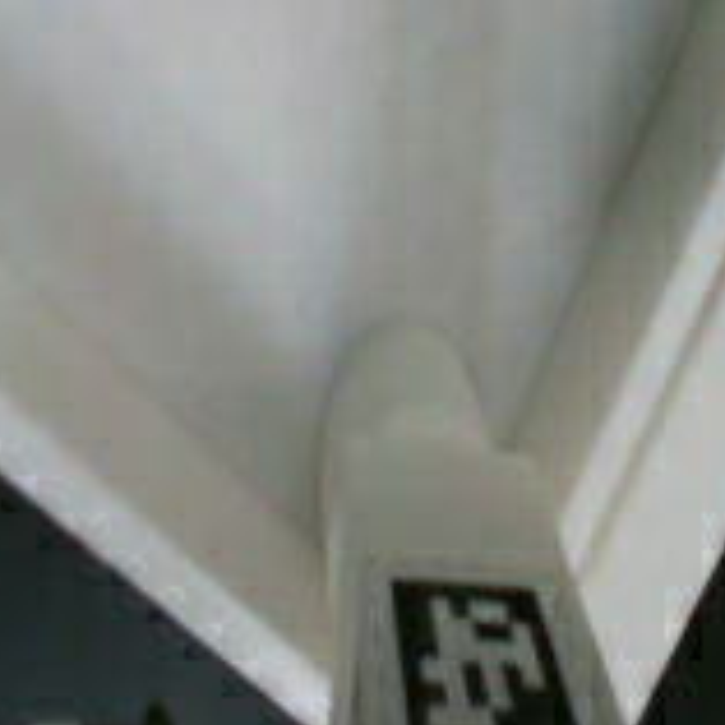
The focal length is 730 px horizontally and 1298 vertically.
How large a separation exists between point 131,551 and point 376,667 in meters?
0.052

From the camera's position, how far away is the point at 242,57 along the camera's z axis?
0.430 ft

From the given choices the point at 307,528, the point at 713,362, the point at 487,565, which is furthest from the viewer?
the point at 307,528

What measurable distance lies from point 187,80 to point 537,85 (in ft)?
0.211

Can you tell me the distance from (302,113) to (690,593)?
88mm

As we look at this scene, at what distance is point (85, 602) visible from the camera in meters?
0.153

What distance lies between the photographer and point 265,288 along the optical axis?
140 millimetres

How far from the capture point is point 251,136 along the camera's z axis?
0.440 ft

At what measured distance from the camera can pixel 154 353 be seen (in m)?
0.140

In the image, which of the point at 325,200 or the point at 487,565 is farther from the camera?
the point at 325,200

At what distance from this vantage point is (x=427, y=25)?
5.27 inches

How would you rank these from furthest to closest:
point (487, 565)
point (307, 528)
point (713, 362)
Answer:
point (307, 528)
point (713, 362)
point (487, 565)

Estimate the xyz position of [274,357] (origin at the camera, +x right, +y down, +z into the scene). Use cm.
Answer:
(-1.7, 0.0, 14.3)

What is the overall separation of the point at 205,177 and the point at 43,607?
0.062 meters

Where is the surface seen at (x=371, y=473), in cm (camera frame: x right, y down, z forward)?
(0.1, 0.9, 10.9)

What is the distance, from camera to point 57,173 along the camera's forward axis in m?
0.131

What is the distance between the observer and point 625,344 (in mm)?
129

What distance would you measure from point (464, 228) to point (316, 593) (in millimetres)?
49

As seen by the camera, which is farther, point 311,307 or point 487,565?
point 311,307

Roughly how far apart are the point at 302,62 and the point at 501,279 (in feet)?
0.149

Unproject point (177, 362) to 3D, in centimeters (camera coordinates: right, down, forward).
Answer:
(-3.5, 0.0, 14.1)

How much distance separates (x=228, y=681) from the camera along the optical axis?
161 mm
